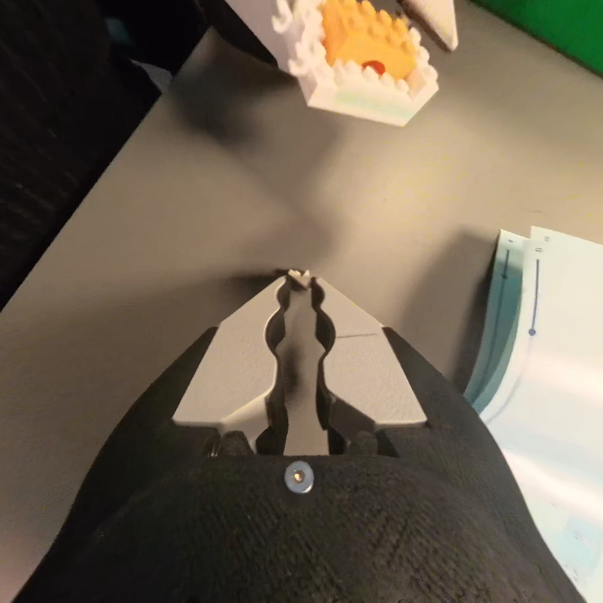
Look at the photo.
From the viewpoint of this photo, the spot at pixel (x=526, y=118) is 0.17 m away.
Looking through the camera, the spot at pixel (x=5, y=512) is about 0.15 m away.
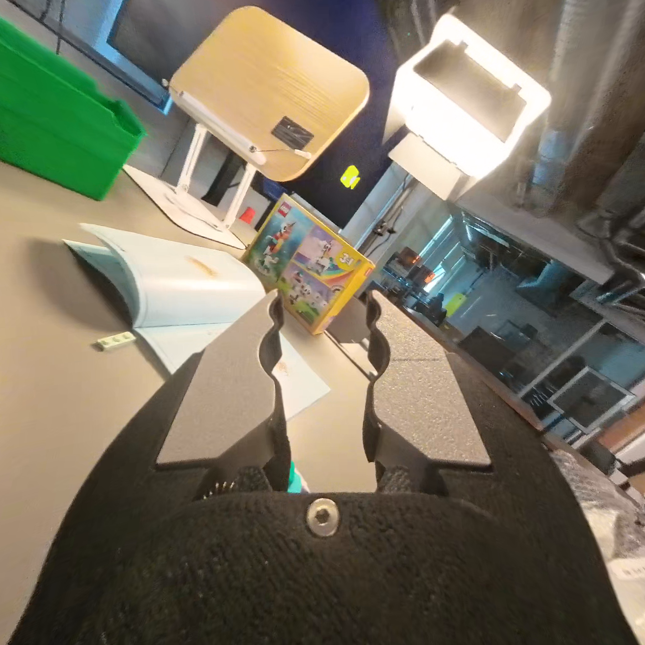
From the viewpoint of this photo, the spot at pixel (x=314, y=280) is 0.45 m away.
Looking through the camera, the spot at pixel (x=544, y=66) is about 2.62 m away.
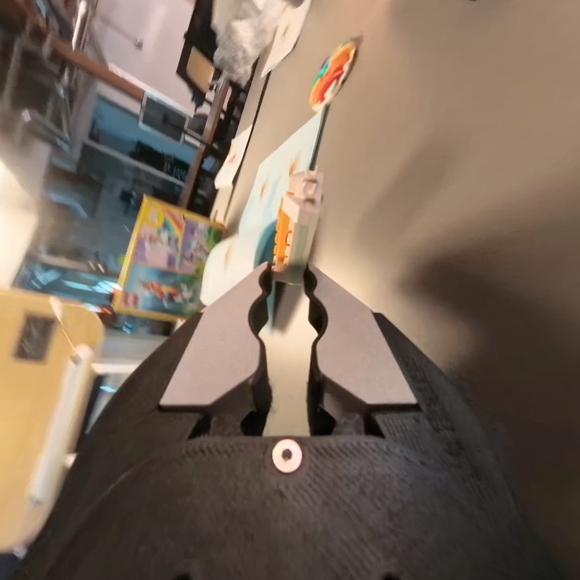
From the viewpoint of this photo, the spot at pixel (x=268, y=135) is 0.40 m away.
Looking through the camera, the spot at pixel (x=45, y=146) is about 3.63 m away.
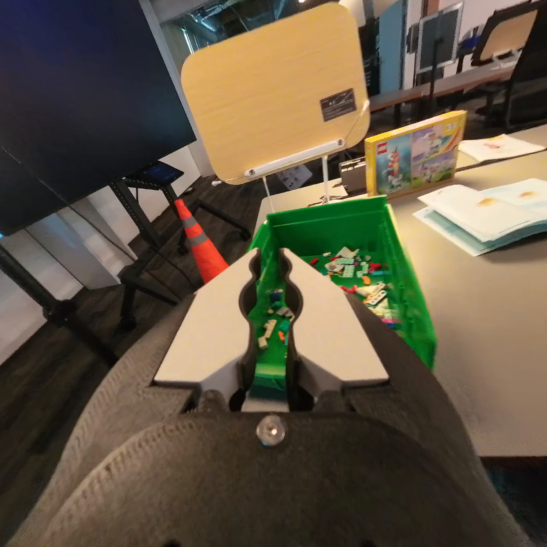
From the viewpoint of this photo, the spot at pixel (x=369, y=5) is 0.61 m away.
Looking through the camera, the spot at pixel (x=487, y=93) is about 1.77 m away.
